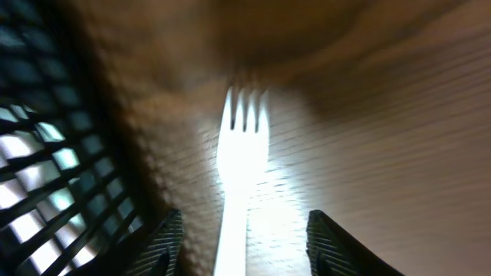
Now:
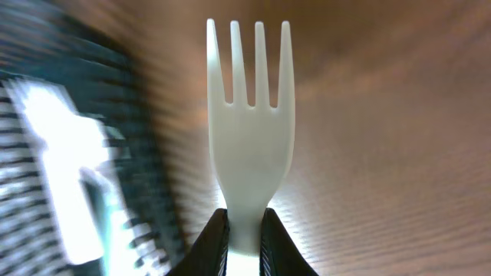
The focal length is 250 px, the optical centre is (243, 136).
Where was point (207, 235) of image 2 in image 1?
on the gripper
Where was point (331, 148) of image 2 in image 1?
[362, 143]
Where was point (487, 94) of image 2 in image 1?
out of view
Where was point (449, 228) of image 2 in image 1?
out of view
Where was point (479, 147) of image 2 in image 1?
out of view
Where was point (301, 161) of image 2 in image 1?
[314, 164]
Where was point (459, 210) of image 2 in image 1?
out of view
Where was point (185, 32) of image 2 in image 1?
out of view
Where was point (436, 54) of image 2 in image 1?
out of view
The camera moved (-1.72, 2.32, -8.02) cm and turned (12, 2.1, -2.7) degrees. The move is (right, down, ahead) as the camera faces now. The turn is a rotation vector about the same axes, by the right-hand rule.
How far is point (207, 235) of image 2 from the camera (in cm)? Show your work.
In image 1: it moves with the camera, so can't triangulate
Depth by eye ≈ 7.5 cm
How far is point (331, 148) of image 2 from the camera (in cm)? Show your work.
In image 1: (362, 143)
Lens distortion: small
Without the rotation = (362, 143) rotated by (-12, -2.1, 2.7) degrees = (353, 201)
Disparity in y = 201 − 148 = 53 px
Pixels from centre = 201 − 136 = 65 px
Depth = (focal length × move down − pixels from centre × move ahead) ÷ disparity = (250 × 2.32 − 65 × (-8.02)) ÷ 53 = (580 − (-521.3)) ÷ 53 = 1101.3 ÷ 53 = 20.8 cm
